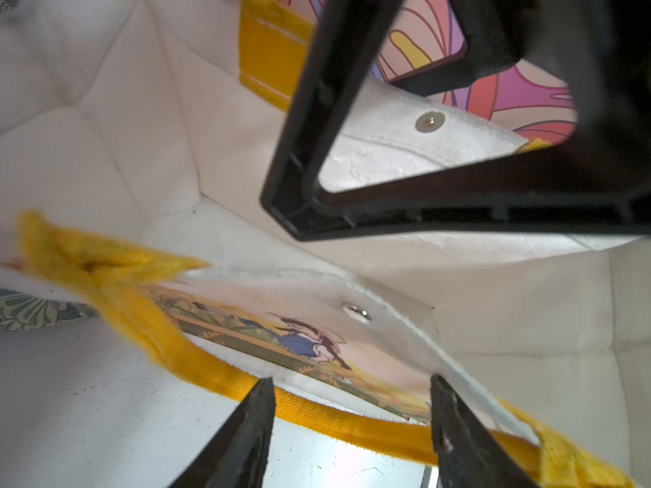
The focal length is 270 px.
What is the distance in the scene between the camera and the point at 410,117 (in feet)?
0.363

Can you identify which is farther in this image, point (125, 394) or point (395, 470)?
point (395, 470)

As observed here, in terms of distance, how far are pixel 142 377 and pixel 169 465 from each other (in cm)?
7.2

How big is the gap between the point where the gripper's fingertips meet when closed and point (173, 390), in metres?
0.230

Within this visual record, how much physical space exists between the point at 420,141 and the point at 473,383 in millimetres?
92

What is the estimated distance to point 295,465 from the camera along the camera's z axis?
260 mm

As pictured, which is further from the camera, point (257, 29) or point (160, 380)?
point (160, 380)

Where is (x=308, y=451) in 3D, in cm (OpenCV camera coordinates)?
(-1.5, 18.5, 26.5)

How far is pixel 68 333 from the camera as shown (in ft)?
0.846

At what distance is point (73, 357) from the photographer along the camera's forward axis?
253mm

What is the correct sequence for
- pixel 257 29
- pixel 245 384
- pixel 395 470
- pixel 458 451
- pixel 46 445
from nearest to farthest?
pixel 458 451 → pixel 257 29 → pixel 245 384 → pixel 46 445 → pixel 395 470

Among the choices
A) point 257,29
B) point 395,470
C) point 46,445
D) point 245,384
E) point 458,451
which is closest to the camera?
point 458,451

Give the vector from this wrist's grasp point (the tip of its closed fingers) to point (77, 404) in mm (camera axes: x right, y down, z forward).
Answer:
(-209, 74, 148)

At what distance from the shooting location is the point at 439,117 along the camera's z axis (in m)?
0.106

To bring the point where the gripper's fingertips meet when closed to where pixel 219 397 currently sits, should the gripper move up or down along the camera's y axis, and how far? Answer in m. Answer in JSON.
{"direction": "down", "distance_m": 0.084}

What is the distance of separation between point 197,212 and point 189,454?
0.680 feet

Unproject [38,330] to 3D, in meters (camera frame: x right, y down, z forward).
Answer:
(-0.240, 0.068, 0.255)

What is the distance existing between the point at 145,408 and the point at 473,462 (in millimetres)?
281

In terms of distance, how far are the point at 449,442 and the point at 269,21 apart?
0.469ft

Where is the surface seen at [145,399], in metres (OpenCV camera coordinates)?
(-0.154, 0.126, 0.254)

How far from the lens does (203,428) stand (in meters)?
0.255

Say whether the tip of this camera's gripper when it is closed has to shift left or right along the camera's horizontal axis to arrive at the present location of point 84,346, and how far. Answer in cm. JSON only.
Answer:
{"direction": "left", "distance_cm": 21.5}

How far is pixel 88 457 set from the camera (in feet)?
0.772

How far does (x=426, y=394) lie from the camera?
0.439 feet

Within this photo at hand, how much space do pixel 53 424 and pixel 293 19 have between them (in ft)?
1.054

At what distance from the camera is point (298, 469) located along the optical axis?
0.850 ft

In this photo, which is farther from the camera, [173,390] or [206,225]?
[206,225]
